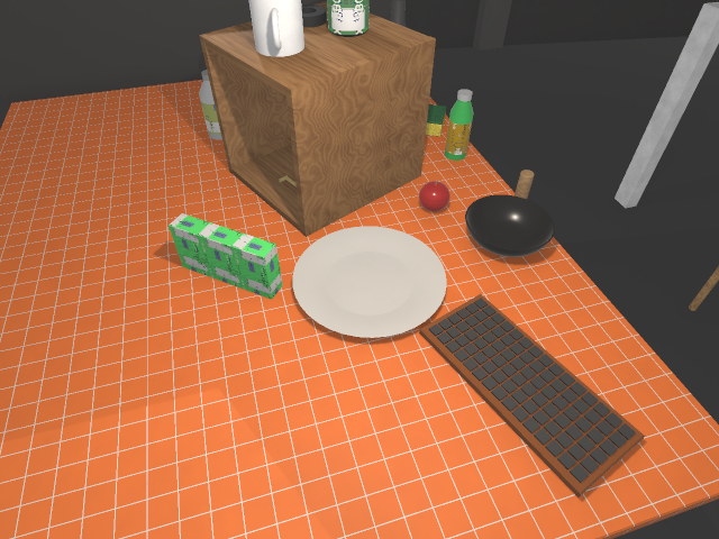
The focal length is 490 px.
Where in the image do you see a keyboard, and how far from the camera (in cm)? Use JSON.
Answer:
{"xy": [533, 393], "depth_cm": 67.2}

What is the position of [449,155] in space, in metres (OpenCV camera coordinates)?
(0.205, -0.259, 1.108)

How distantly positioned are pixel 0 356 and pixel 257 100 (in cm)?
64.4

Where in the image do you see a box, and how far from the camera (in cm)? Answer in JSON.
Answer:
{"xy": [227, 255], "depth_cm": 78.3}

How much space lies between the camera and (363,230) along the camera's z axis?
35.97 inches

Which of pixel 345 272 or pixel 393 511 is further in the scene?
pixel 345 272

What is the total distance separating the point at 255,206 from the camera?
39.04 inches

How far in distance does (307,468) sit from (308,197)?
0.458 meters

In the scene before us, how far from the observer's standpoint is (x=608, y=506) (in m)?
0.584

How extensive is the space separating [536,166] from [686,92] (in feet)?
2.638

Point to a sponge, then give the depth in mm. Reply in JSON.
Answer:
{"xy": [435, 119], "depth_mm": 1166}

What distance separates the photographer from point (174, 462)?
62.1 centimetres

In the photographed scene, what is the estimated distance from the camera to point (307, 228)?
91.4 cm

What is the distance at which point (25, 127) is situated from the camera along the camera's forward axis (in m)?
1.212

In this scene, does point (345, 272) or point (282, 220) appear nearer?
point (345, 272)

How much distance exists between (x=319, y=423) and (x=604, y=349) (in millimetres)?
445

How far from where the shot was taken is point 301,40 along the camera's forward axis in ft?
2.673

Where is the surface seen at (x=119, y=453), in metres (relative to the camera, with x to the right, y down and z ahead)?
(-0.309, 0.237, 0.629)

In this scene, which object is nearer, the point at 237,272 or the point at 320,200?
the point at 237,272

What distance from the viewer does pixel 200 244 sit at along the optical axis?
794mm
